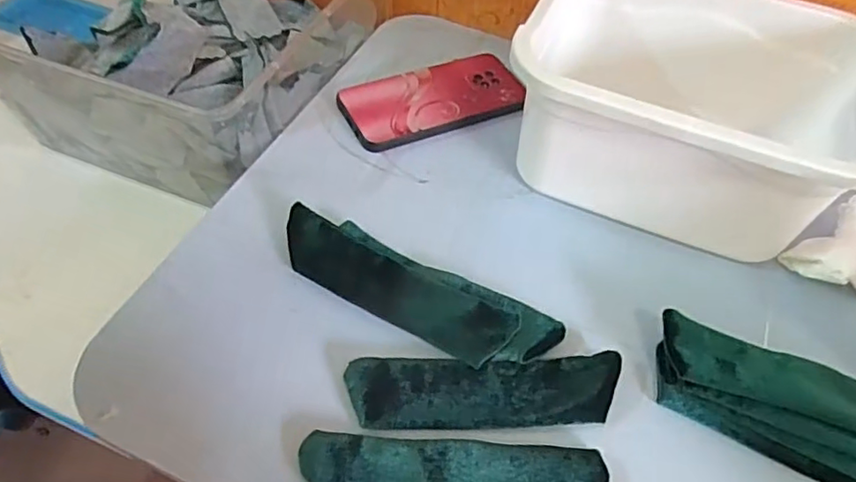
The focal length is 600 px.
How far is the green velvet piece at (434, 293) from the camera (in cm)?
41.3
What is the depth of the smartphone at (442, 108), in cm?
54.4
